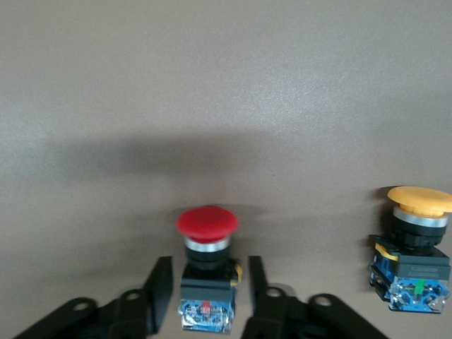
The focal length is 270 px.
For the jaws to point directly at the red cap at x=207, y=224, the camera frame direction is up.
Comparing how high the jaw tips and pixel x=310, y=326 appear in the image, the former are higher.
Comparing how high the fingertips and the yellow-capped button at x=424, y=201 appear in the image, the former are lower.
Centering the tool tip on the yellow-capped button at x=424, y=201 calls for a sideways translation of 13 cm to the right.
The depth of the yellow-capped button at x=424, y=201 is 16 cm.
